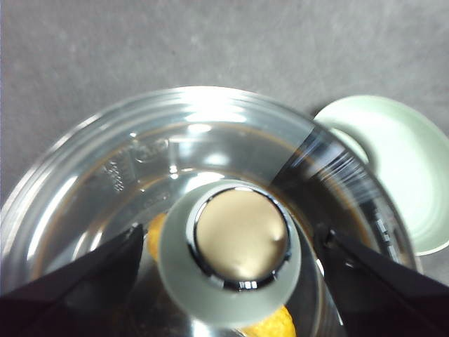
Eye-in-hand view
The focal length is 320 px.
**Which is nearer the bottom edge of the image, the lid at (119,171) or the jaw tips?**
the jaw tips

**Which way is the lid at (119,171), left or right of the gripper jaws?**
left

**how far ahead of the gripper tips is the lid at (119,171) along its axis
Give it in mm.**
99

